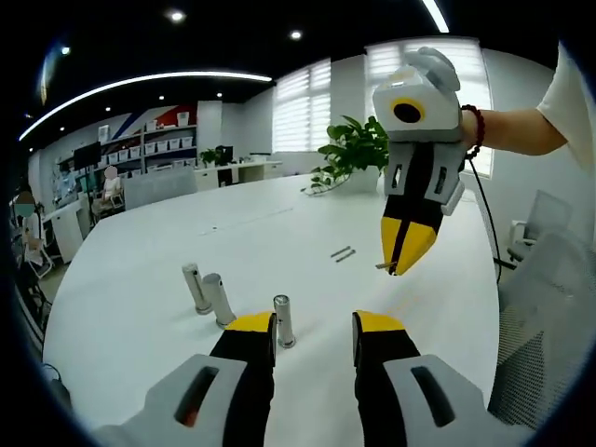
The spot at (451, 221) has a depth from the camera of 54 centimeters.
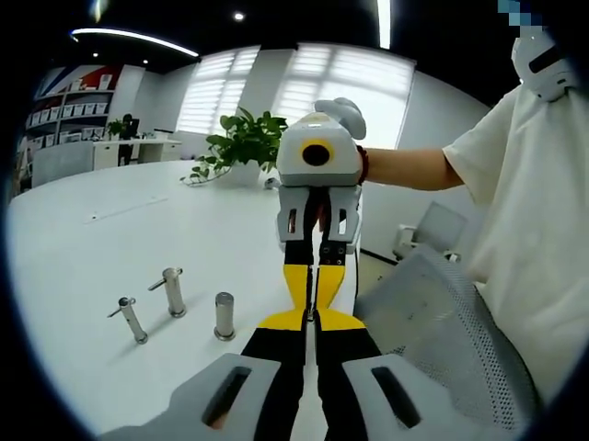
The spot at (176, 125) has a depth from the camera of 300 centimeters.
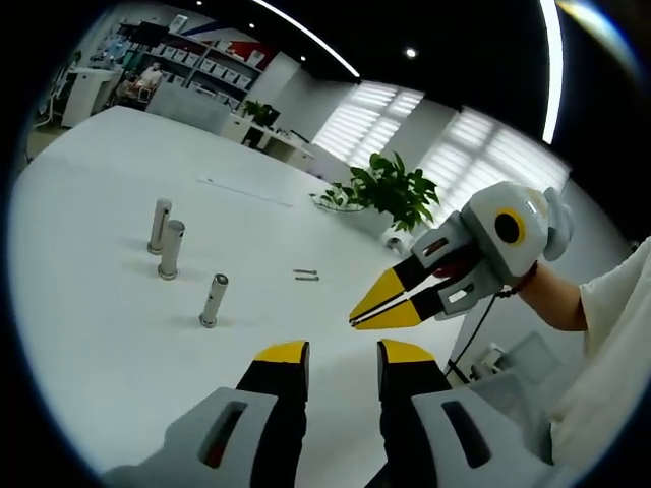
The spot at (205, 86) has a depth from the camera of 291 centimeters.
